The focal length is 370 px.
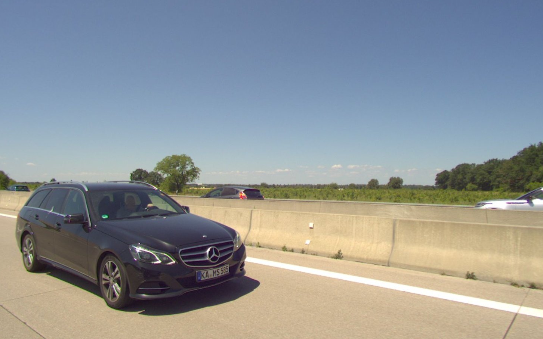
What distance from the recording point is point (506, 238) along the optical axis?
18.5ft

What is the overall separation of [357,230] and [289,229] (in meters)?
1.59

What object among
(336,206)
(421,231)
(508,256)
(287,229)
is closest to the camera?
(508,256)

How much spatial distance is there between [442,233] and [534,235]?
122 centimetres

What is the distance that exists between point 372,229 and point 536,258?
8.04ft

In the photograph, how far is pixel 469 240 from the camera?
5885 millimetres

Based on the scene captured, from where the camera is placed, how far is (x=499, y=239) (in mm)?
5656

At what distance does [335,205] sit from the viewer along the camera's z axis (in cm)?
1003

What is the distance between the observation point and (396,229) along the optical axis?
21.7 ft

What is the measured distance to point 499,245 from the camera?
18.6 ft

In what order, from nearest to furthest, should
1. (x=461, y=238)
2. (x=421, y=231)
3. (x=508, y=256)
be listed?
(x=508, y=256) → (x=461, y=238) → (x=421, y=231)

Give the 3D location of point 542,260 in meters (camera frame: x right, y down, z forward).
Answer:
(3.80, 1.25, 5.32)

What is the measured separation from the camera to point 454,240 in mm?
6048

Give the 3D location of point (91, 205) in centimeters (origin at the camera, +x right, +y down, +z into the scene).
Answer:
(-393, 78, 801)

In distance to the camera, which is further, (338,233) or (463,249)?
(338,233)

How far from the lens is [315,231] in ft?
25.4

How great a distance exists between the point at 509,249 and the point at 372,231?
6.91 ft

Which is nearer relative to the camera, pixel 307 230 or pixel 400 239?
pixel 400 239

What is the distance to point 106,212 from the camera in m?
7.20

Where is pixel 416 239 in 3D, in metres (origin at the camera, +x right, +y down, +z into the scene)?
(2.45, 1.15, 6.36)

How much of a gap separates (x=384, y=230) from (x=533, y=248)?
85.9 inches

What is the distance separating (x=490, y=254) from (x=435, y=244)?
0.80 metres
